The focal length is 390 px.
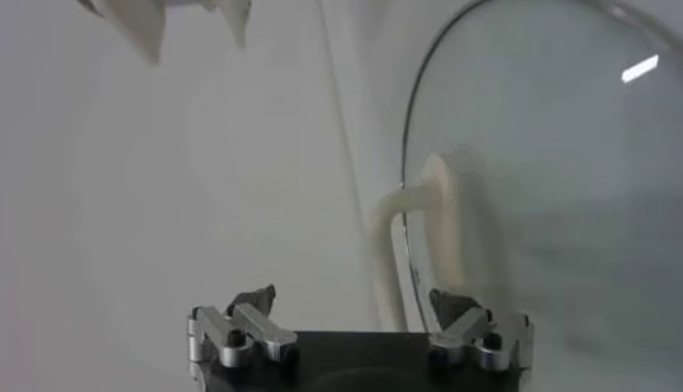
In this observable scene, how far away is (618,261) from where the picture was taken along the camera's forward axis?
0.498 feet

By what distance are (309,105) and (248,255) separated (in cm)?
24.4

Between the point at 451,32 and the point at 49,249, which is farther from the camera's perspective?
the point at 49,249

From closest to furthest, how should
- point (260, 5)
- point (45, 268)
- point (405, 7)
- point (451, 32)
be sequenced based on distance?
point (451, 32), point (405, 7), point (45, 268), point (260, 5)

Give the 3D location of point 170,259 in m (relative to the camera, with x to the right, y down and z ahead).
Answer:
(-0.245, 0.091, 0.553)

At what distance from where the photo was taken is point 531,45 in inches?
6.90

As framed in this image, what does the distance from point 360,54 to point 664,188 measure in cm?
34.7

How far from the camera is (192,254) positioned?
55.8cm

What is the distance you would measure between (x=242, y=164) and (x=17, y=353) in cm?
39.7

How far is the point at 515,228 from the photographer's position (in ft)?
0.690

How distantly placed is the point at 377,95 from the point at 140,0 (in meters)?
0.232

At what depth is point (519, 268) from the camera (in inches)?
8.40

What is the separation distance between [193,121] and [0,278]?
1.108ft

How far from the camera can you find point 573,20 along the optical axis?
5.95 inches

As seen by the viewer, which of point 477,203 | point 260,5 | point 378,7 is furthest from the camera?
point 260,5

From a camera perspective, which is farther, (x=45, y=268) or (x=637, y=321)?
(x=45, y=268)

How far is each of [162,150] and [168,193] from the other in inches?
2.50

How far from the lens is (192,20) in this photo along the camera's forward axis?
1.937 feet

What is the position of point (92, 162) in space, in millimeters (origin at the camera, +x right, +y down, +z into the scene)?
(-358, -48, 552)

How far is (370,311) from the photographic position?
0.577 metres

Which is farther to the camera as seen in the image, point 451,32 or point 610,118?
point 451,32

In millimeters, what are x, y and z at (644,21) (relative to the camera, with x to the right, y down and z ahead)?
(98, -56, 126)

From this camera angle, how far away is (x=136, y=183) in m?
0.558
